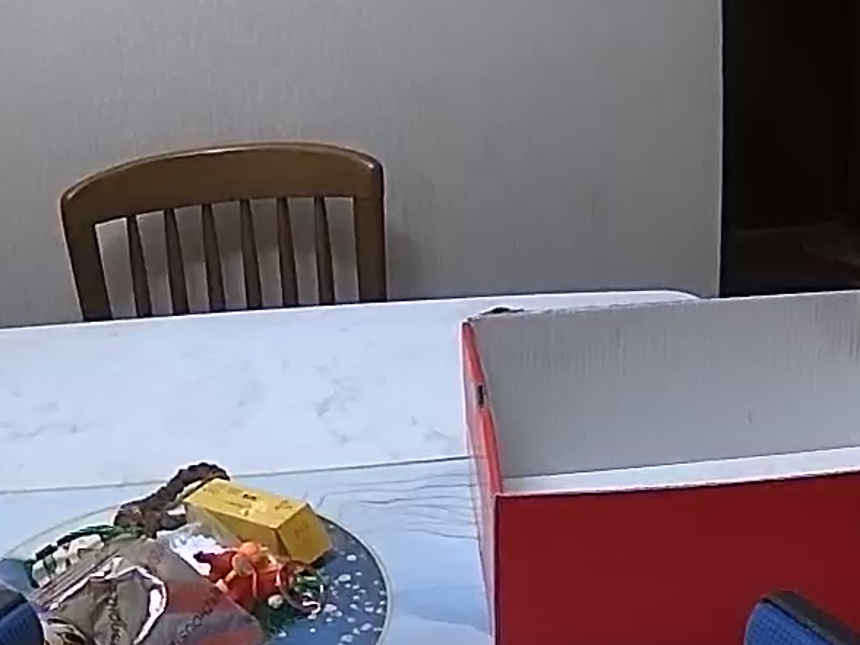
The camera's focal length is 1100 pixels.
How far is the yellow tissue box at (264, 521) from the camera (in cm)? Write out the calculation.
Actual span ≈ 8.6 cm
Endpoints: (186, 500), (328, 539)
Span in the image = √((328 − 186)² + (539 − 500)²) = 147 px
Depth = focal length × actual span / span in the image = 1100 × 8.6 / 147 = 64.4 cm
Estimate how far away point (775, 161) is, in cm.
328.6
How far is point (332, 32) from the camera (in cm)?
154.6
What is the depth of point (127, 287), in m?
1.554
